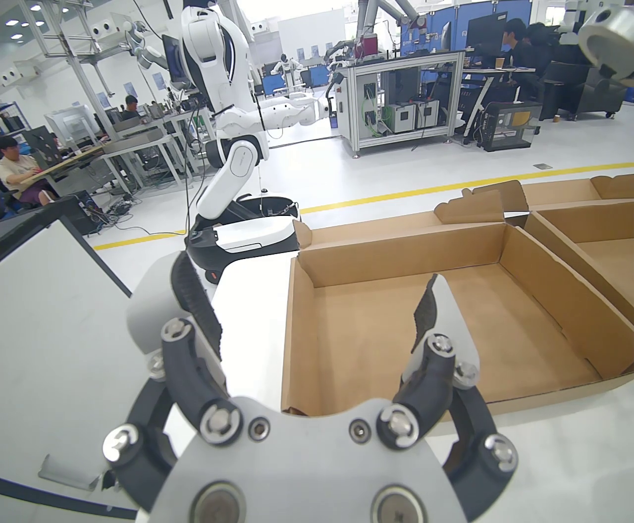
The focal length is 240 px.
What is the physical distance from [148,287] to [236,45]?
125.3cm

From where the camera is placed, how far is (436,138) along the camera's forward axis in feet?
9.330

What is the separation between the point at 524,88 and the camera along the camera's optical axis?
2412mm

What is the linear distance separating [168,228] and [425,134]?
3014 mm

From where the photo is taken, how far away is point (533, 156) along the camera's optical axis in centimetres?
213.4

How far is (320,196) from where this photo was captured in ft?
7.117

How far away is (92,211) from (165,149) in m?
1.131

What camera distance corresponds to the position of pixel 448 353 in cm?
8.0

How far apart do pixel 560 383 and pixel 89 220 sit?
362.3cm

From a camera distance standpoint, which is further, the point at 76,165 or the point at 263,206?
the point at 76,165

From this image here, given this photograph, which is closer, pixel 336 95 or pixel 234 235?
pixel 234 235

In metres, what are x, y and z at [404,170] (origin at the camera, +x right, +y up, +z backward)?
(0.945, 0.922, -2.301)

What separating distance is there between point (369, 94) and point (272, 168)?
4.462 ft

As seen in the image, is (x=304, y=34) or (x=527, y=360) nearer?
(x=527, y=360)

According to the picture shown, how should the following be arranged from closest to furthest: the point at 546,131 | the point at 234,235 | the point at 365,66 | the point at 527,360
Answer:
the point at 527,360
the point at 234,235
the point at 365,66
the point at 546,131

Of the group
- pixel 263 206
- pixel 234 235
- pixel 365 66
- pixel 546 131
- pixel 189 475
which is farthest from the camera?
pixel 546 131

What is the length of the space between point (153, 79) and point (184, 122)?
186.9 centimetres

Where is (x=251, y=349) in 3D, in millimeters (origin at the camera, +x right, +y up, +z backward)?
(-80, -121, -334)

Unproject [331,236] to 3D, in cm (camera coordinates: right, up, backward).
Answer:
(5.7, 6.7, -57.4)

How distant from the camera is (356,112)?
2.551 m

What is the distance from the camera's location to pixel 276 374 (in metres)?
0.304

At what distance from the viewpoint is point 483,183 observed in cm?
190.3

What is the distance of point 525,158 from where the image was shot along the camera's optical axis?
6.976ft
